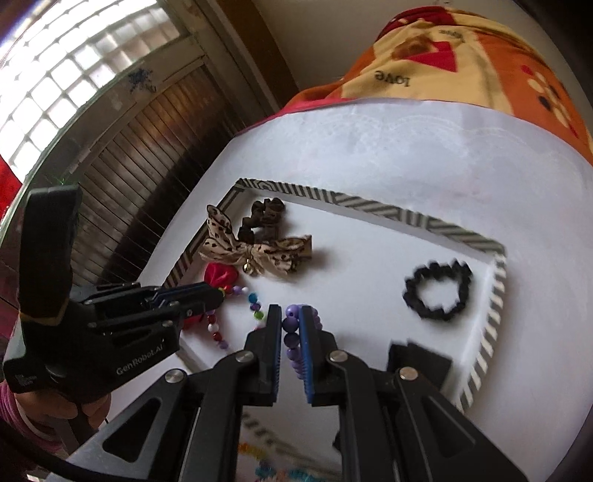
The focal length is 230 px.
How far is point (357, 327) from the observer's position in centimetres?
18.5

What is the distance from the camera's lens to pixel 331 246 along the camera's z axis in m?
0.235

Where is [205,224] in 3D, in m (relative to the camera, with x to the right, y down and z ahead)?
(-0.107, -0.039, 0.286)

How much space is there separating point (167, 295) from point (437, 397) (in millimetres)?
179

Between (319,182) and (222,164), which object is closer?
(319,182)

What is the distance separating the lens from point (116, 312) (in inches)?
5.33

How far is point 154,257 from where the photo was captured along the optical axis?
35.7 centimetres

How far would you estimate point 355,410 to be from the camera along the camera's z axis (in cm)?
5.1

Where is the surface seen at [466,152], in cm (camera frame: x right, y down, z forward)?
(20.1, -11.2, 17.4)

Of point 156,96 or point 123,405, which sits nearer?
point 123,405

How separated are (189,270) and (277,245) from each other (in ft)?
0.441

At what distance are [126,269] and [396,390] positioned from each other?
538 mm

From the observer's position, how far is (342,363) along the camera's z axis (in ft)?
0.240

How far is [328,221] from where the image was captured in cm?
25.2

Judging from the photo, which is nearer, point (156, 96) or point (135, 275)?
point (156, 96)

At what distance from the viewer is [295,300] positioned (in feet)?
0.724

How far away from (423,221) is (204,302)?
20.2 cm

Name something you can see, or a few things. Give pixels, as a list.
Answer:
- purple bead bracelet (291, 339)
